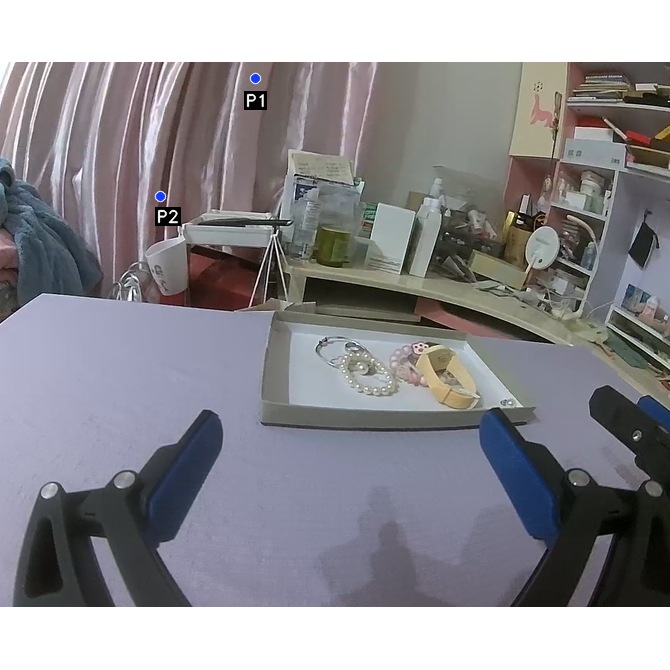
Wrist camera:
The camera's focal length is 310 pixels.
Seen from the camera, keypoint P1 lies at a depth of 72.3 cm.
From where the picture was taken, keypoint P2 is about 83.6 cm away.
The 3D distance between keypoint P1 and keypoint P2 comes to 48.9 cm.
